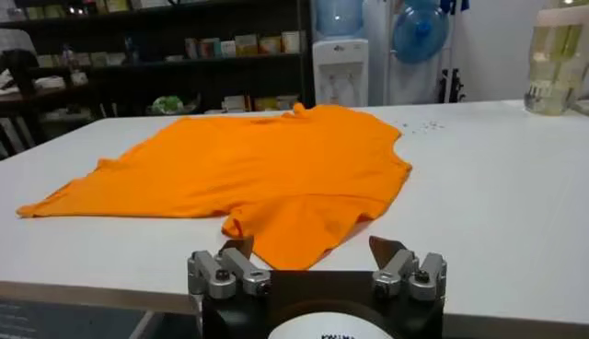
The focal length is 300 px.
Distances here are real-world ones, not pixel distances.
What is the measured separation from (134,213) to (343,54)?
1447mm

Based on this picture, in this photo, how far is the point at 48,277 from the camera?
0.311m

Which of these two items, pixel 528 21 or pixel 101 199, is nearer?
pixel 101 199

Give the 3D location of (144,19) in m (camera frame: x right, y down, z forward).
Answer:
(-1.060, -1.045, 2.070)

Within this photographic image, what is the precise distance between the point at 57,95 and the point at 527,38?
2682mm

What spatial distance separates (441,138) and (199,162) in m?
0.439

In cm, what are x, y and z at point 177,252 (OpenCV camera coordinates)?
(-13.2, 9.0, 32.9)

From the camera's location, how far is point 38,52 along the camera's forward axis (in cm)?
232.4

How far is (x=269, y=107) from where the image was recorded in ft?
6.763

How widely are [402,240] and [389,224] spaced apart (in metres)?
0.029

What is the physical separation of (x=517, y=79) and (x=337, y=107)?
1708 mm

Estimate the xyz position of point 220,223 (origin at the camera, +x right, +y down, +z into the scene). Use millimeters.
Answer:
(-95, 65, 371)

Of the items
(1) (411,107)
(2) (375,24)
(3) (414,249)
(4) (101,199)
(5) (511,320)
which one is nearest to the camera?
(5) (511,320)

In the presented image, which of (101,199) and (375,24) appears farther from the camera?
(375,24)

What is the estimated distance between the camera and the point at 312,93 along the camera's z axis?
2018 millimetres

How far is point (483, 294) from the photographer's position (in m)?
0.246

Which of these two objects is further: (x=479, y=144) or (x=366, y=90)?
(x=366, y=90)

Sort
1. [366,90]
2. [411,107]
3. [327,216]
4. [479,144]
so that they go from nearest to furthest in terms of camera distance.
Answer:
[327,216] < [479,144] < [411,107] < [366,90]

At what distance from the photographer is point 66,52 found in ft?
6.006

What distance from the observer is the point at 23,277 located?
0.315m

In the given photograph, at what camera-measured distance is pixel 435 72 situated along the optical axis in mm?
1910

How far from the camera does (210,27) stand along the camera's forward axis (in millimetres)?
2027

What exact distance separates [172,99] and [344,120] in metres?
1.714
